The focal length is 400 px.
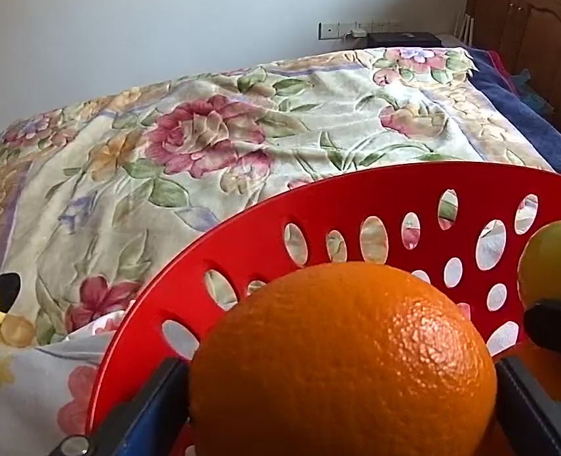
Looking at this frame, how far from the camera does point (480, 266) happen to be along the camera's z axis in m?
0.190

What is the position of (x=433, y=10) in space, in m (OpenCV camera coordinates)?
(0.711, -1.095, 1.683)

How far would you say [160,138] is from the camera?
858 mm

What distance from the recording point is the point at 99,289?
0.594 meters

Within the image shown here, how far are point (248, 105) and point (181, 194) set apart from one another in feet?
0.992

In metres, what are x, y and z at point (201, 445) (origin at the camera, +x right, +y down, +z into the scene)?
(-0.021, 0.052, 0.087)

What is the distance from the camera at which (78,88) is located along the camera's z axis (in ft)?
5.437

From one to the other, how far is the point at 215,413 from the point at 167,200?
2.188 ft

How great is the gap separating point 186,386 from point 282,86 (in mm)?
940

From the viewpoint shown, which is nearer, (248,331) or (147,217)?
(248,331)

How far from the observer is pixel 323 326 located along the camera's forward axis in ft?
0.274

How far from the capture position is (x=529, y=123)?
84.1 cm

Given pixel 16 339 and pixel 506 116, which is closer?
pixel 16 339

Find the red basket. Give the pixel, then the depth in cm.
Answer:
(190, 289), 14.4 cm

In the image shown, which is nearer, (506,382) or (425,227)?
(506,382)

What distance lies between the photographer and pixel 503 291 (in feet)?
0.612

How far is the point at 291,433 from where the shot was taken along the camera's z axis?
0.074m

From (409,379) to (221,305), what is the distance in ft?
0.318
